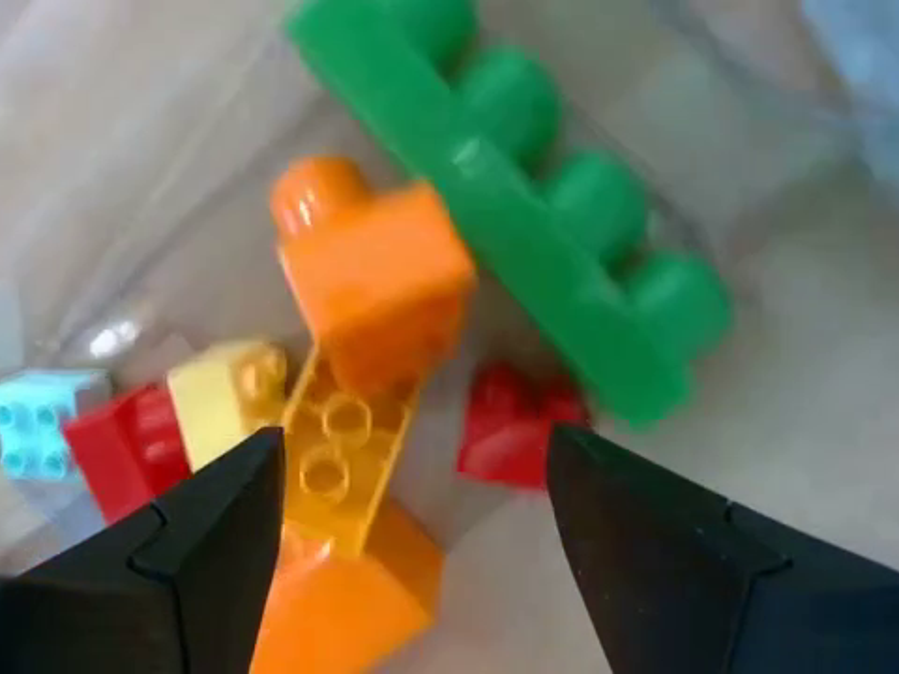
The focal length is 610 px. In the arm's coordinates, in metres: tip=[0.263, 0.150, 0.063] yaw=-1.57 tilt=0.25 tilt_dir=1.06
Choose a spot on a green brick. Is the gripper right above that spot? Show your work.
Green brick: at (547, 208)
Where the gripper would land: (454, 348)
Gap right in the image ≈ 0.022 m
Gap up in the image ≈ 0.042 m
Image right, in the arm's axes = (cos(yaw), sin(yaw)) = (cos(-1.57), sin(-1.57)) = (0.001, -1.000)
Image up, in the arm's axes = (-sin(yaw), cos(yaw)) = (1.000, 0.001)
Move = gap right × image right + gap up × image up = 0.022 × (0.001, -1.000) + 0.042 × (1.000, 0.001) = (0.042, -0.022) m
Target = tip + move = (0.263, 0.150) + (0.042, -0.022) = (0.305, 0.128) m
Distance to move = √(0.042² + (-0.022)²) = 0.047 m
Lined up (within 0.02 m)? 0.047 ≥ 0.02, so no
